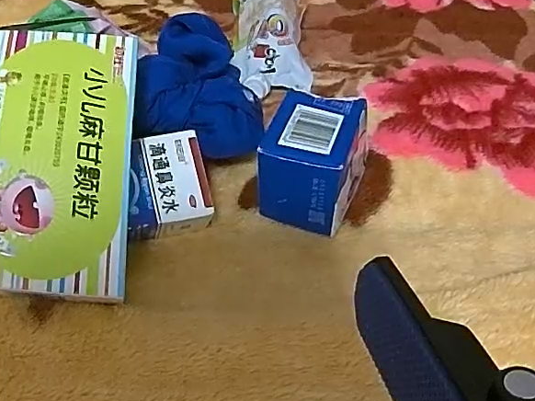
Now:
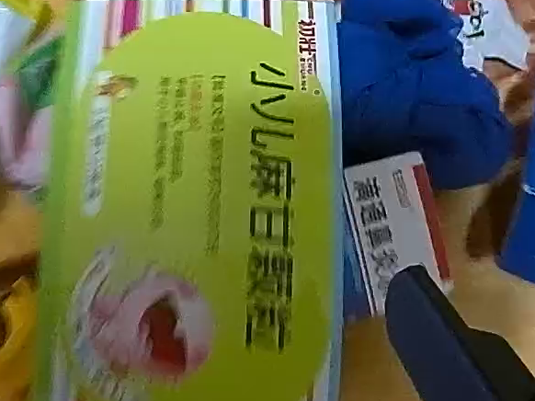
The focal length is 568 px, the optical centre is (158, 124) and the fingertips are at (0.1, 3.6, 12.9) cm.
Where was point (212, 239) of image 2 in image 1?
[56, 159]
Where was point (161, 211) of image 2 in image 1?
[29, 143]
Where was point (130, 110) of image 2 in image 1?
[16, 90]
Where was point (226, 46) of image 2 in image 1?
[73, 58]
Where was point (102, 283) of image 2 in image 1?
out of view
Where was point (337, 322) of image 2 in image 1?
[125, 208]
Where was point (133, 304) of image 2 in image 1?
[11, 192]
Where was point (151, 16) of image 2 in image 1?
[32, 40]
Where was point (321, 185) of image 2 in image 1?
[118, 133]
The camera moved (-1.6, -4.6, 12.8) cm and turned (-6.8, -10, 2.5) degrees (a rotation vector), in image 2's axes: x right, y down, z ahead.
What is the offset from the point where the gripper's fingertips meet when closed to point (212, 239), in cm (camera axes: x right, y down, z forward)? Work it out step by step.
Same point in image 1: (56, 159)
Lens distortion: small
Without the rotation = (56, 159) rotated by (6.8, 10, -2.5) degrees = (156, 94)
Shift in y = 94 - 239 = -145 px
Pixels from centre = 94 - 124 = -30 px
Depth = (focal length * move down - pixels from centre * move ahead) / shift = (568 * (-4.6) - (-30) * 12.8) / (-145) = (-2612.8 - (-384)) / (-145) = -2228.8 / (-145) = 15.4 cm
Right of the camera = (x - centre x) * depth / focal length = (212 - 158) * 15.4 / 568 = 1.5 cm
Down from the camera = (y - centre y) * depth / focal length = (239 - 124) * 15.4 / 568 = 3.1 cm
Offset = (right, down, depth) - fingertips = (1.5, 3.1, 15.4) - (0.1, 3.6, 12.9) = (1.4, -0.5, 2.5) cm
Would closing now pinch that exact spot? no
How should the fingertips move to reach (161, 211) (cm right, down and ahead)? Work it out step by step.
Same point in image 1: (29, 143)
Lens distortion: small
Without the rotation = (29, 143) rotated by (6.8, 10, -2.5) degrees = (130, 79)
Shift in y = 79 - 211 = -132 px
Pixels from centre = 79 - 124 = -45 px
Depth = (focal length * move down - pixels from centre * move ahead) / shift = (568 * (-4.6) - (-45) * 12.8) / (-132) = (-2612.8 - (-576)) / (-132) = -2036.8 / (-132) = 15.4 cm
Right of the camera = (x - centre x) * depth / focal length = (161 - 158) * 15.4 / 568 = 0.1 cm
Down from the camera = (y - centre y) * depth / focal length = (211 - 124) * 15.4 / 568 = 2.4 cm
Offset = (right, down, depth) - fingertips = (0.1, 2.4, 15.4) - (0.1, 3.6, 12.9) = (0.0, -1.2, 2.5) cm
Would closing now pinch that exact spot? no
